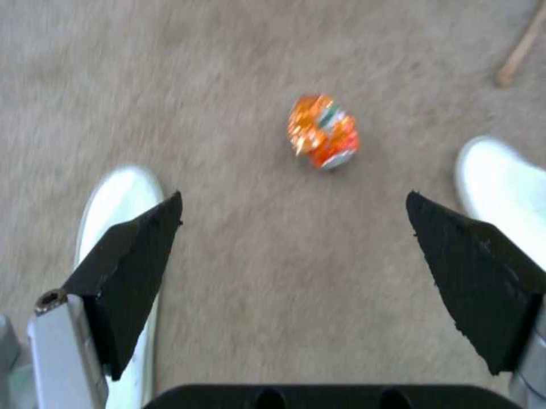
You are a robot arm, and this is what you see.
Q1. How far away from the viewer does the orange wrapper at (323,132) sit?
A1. 34.0 cm

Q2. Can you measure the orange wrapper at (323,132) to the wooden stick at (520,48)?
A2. 33.8 cm

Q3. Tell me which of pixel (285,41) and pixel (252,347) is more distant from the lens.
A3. pixel (285,41)

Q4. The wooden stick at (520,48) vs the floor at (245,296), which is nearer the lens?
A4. the floor

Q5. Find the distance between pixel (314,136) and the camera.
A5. 34.0 cm

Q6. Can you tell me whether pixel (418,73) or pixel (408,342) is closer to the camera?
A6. pixel (408,342)

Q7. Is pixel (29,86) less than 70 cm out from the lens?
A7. yes

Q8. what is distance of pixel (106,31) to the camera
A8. 44.5 cm

